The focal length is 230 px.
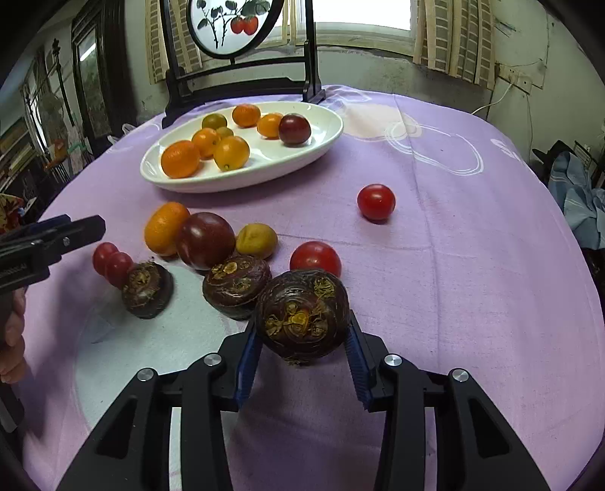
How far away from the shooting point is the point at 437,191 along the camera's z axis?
19.7cm

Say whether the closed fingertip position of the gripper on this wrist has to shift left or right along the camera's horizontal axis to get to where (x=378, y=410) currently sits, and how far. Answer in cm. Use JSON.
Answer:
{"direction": "right", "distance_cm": 2.5}

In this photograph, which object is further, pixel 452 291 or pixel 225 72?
pixel 225 72

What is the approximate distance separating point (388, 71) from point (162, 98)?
4.245ft

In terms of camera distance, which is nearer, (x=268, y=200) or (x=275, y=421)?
(x=275, y=421)

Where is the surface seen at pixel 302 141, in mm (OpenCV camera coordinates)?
(-1, -135, 247)

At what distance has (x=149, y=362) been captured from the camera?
0.113 meters

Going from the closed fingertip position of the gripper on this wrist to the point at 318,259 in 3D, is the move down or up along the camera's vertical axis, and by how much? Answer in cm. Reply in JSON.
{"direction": "up", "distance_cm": 3.5}

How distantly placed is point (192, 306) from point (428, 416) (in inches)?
6.15

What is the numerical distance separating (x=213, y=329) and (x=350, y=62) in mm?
1078

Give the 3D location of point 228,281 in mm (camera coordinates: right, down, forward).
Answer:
(-42, 13, 125)

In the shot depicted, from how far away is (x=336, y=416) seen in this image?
0.096 meters

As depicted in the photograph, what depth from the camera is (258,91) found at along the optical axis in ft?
1.273

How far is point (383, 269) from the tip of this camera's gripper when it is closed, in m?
0.064

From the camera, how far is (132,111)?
1.007 metres

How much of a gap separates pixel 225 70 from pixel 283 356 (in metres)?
0.533

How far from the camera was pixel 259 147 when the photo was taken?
0.261 m

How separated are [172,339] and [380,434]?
0.432 feet

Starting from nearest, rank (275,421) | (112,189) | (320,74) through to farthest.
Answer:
(275,421), (112,189), (320,74)

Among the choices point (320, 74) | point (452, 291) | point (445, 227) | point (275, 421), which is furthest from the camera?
point (320, 74)

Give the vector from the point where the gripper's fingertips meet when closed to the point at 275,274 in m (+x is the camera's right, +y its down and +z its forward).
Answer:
(-0.020, -0.025, 0.024)

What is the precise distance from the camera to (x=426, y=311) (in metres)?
0.129

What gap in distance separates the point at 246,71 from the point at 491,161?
1111mm

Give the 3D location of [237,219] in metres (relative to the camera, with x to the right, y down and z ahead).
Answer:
(-0.055, -0.032, 0.187)

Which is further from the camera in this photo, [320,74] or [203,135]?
[320,74]

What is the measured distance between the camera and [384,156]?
24.0cm

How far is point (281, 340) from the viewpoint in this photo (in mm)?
95
